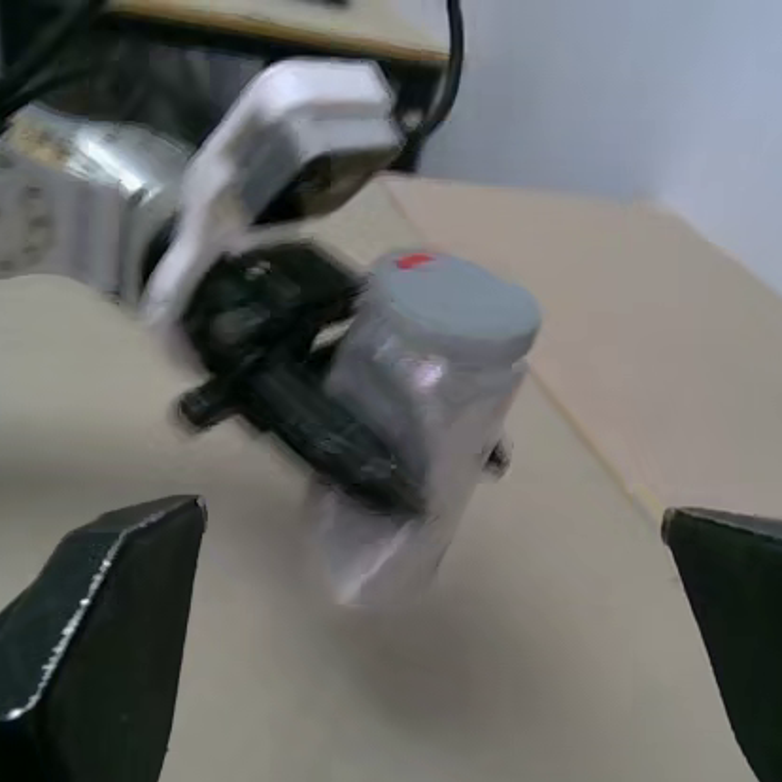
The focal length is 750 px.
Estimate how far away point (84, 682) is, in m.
0.063
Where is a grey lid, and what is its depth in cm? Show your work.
Position in the image: (456, 310)
Endpoints: (373, 273), (531, 341)
Size in pixels = sqrt((531 - 373)^2 + (341 - 273)^2) = 172 px
Real size: about 5.1 cm
Depth = focal length * real size / size in pixels = 750 * 5.1 / 172 = 22.2 cm
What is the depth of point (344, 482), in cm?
23.4
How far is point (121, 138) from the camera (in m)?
0.279
